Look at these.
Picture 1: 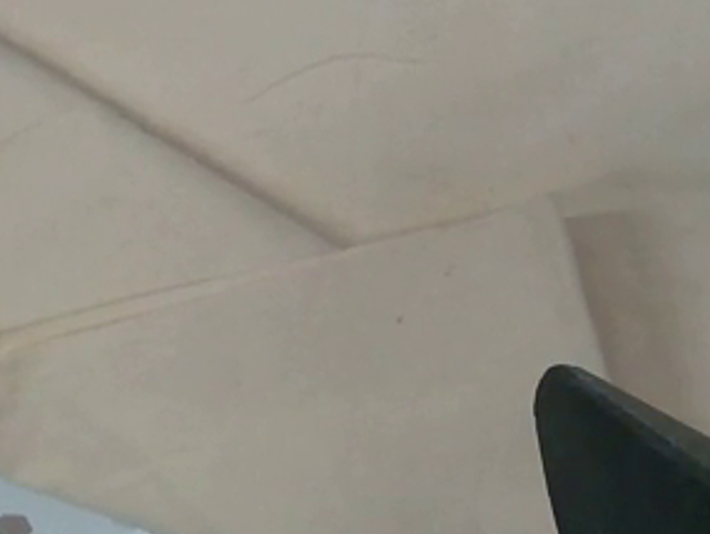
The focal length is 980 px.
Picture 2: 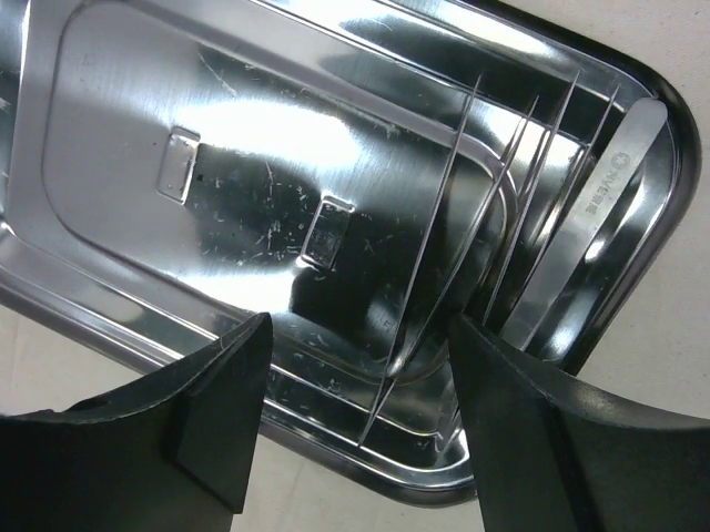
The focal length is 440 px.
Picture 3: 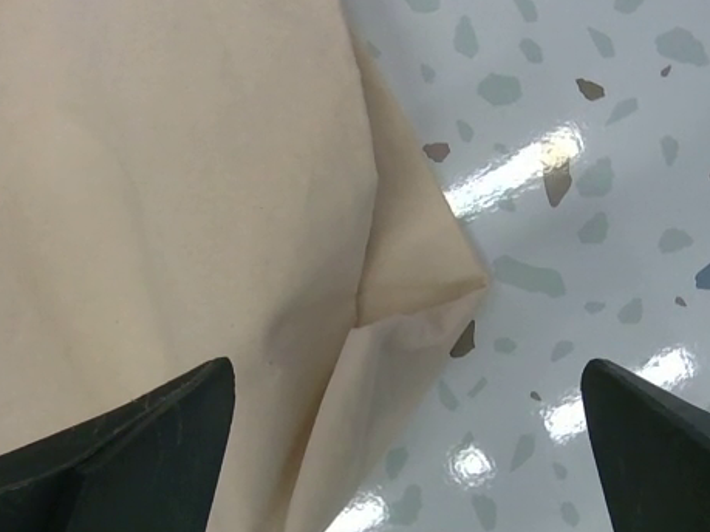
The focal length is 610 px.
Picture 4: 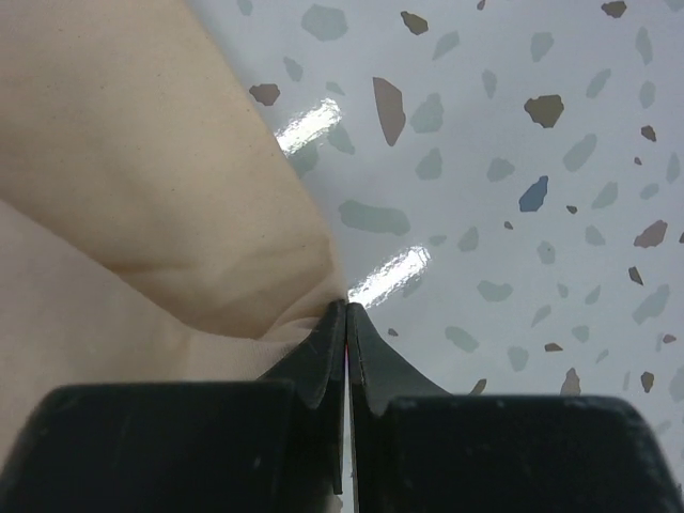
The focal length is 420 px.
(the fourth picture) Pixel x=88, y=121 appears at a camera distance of fifteen centimetres.
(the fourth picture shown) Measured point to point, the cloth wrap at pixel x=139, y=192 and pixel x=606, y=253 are twenty-one centimetres apart.
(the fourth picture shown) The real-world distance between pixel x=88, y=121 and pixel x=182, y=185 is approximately four centimetres.
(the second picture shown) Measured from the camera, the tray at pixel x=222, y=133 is fifteen centimetres away.
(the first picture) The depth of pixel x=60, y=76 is thirty-five centimetres.
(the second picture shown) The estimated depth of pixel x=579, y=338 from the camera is fourteen centimetres.
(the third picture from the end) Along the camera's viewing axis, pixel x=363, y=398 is sixteen centimetres out.
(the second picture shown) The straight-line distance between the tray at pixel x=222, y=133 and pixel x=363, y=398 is eleven centimetres.
